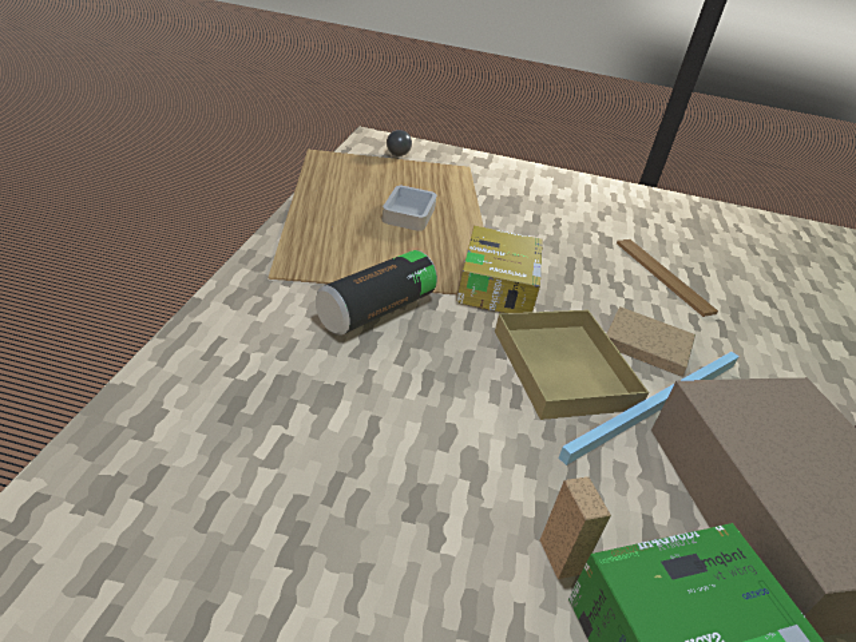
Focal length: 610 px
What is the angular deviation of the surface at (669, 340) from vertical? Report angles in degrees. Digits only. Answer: 90
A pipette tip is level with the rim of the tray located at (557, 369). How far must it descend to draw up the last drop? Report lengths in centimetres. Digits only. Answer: 2
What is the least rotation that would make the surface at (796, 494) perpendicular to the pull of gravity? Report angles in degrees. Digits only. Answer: 0
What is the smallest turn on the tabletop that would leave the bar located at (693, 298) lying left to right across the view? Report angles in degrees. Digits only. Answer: 68
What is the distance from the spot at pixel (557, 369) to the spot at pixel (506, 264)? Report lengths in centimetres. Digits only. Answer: 14
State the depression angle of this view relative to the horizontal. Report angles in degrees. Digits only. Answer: 36
